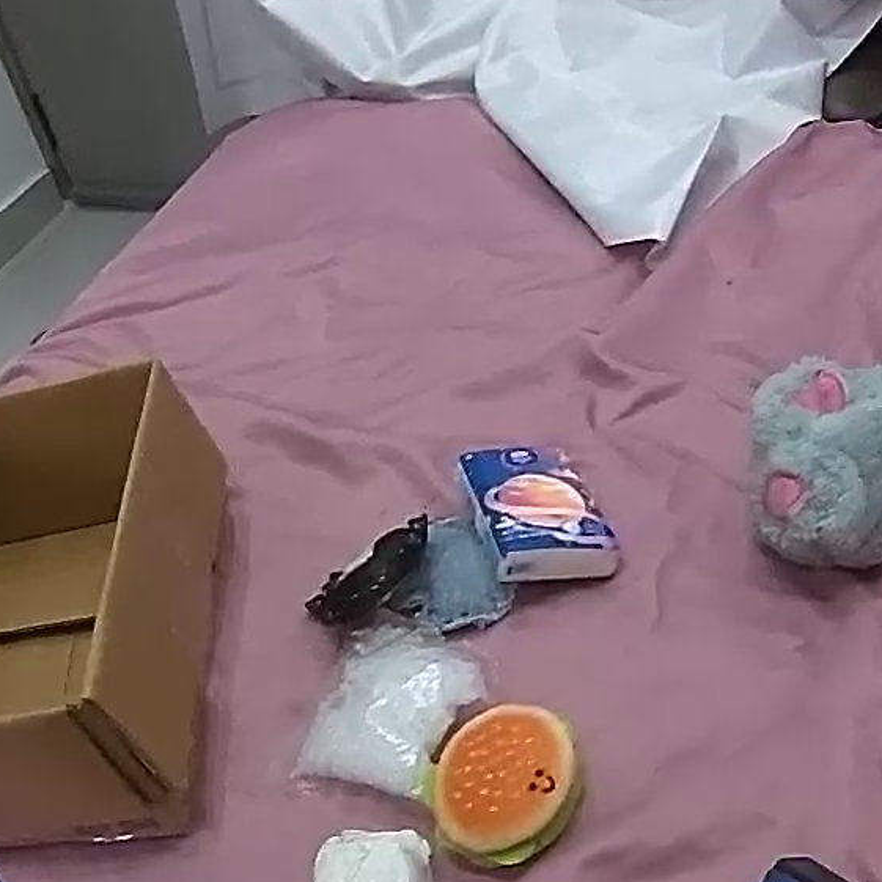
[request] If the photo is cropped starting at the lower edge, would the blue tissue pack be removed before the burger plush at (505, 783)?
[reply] no
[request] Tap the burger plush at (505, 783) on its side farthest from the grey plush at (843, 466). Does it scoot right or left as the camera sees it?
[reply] right
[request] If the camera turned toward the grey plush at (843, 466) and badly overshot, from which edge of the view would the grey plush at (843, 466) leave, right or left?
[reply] left
